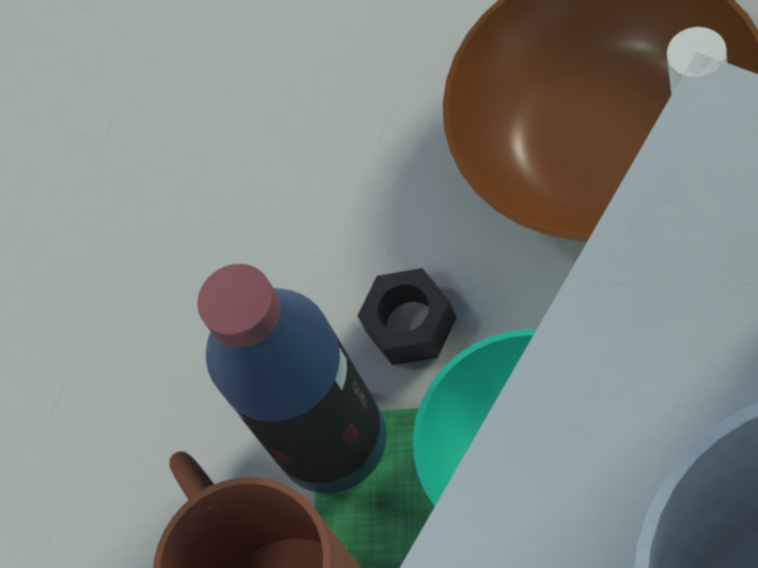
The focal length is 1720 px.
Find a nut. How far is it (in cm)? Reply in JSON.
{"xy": [397, 295], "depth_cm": 82.2}
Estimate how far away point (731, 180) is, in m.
0.50
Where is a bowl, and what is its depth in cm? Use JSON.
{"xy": [569, 99], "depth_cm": 85.5}
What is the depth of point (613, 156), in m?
0.84
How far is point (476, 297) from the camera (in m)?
0.82
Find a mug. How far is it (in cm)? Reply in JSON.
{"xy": [245, 525], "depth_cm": 76.1}
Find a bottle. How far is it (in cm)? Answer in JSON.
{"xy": [290, 380], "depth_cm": 69.2}
